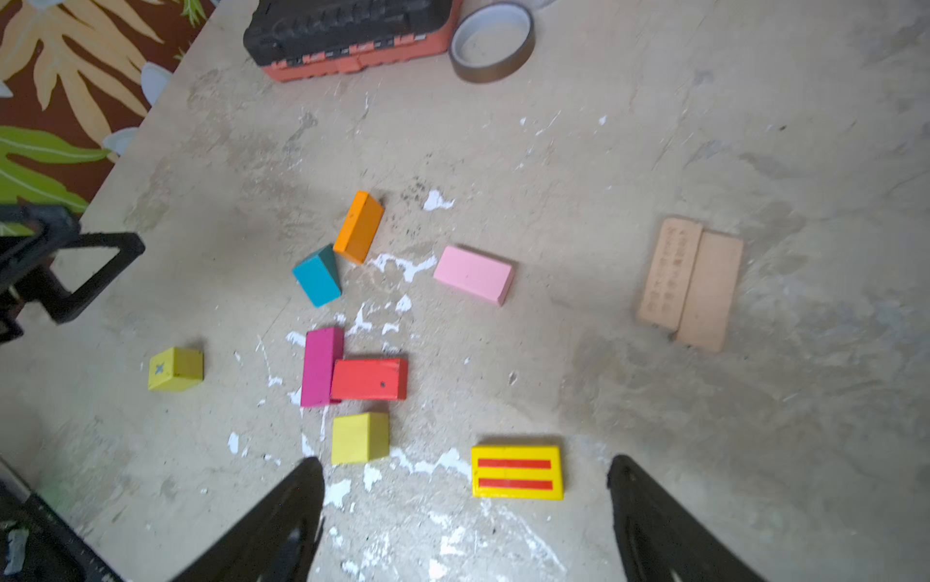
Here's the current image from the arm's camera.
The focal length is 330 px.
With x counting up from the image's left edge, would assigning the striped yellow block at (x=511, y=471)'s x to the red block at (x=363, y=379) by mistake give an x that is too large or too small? Too large
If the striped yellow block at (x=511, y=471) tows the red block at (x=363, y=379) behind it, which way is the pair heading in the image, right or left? Right
